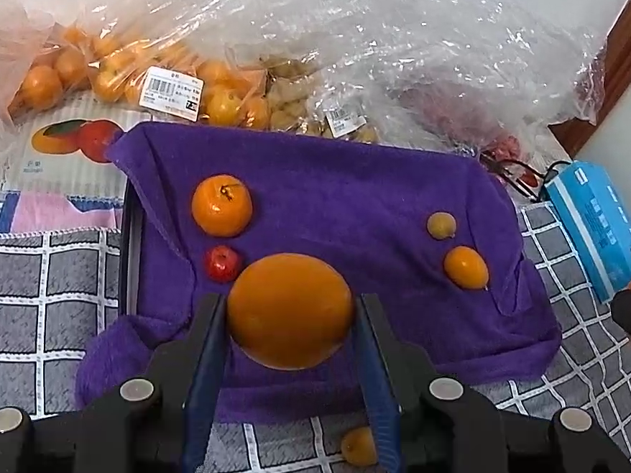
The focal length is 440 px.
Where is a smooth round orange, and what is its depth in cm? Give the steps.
Pixel: (290, 305)
Opposite edges: (226, 311), (352, 311)
Apparent size = 352 - 226 = 126 px
Actual size ≈ 3.2 cm
Distance = focal length * actual size / apparent size = 440 * 3.2 / 126 = 11.2 cm
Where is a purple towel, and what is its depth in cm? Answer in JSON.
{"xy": [351, 205], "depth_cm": 37.4}
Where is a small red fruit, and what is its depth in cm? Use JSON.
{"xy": [223, 264], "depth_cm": 28.4}
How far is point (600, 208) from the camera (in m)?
0.39
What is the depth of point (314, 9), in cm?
38.0
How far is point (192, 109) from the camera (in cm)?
37.0
